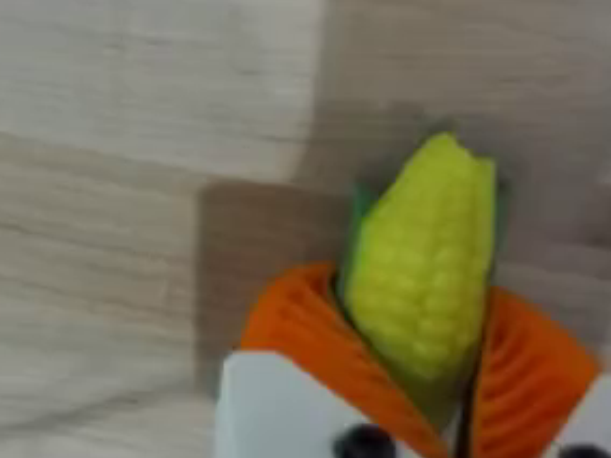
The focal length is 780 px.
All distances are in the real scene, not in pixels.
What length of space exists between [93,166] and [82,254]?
24mm

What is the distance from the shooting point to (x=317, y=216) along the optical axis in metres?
0.19

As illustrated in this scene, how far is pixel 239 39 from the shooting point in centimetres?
17.3

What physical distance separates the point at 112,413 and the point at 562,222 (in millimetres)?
130

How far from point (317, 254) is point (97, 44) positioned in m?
0.07

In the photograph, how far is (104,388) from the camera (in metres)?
0.21

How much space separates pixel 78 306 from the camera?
0.20 meters

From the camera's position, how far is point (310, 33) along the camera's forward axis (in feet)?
0.57

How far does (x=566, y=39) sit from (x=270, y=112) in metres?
0.07

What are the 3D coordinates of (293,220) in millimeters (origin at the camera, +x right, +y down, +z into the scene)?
(-3, -2, 193)

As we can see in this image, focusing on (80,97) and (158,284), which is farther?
(158,284)

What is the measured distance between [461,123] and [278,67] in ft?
0.14

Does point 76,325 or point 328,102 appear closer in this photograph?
point 328,102

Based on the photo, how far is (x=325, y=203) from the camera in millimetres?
192

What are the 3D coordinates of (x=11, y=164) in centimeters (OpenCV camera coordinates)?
(-7.0, -1.6, 18.1)

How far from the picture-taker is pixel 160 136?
7.13 inches

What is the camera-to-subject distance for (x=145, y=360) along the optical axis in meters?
0.21

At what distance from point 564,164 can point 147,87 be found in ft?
0.32

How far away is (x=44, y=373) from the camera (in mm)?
209

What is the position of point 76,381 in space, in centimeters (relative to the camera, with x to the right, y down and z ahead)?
(-6.4, 4.3, 21.1)
